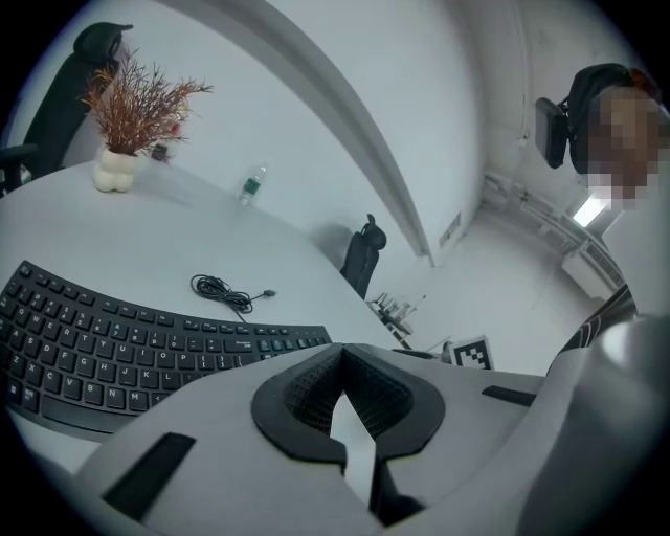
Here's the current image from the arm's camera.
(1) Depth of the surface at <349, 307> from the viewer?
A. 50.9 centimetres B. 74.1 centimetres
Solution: A. 50.9 centimetres
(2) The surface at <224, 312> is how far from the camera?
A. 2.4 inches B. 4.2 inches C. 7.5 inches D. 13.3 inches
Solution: C. 7.5 inches
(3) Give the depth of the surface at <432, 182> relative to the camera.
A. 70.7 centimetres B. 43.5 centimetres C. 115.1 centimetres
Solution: C. 115.1 centimetres
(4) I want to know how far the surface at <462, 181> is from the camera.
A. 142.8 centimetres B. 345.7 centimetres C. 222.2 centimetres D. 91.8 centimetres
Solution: A. 142.8 centimetres
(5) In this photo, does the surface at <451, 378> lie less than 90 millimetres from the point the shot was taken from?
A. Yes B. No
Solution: A. Yes
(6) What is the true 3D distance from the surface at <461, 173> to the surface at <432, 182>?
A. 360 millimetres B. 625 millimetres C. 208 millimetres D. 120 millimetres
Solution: B. 625 millimetres
